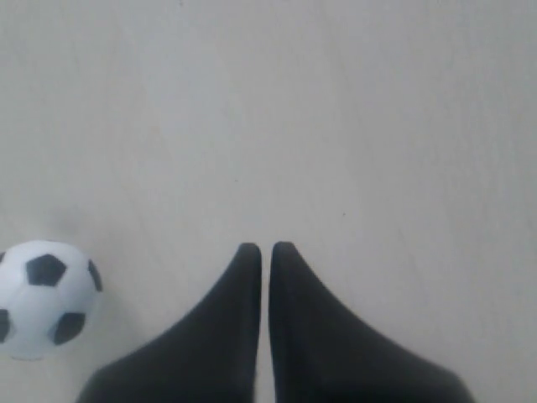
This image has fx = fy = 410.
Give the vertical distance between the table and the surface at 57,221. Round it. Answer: 0 cm
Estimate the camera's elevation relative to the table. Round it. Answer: 13 cm
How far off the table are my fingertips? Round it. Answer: 3 cm
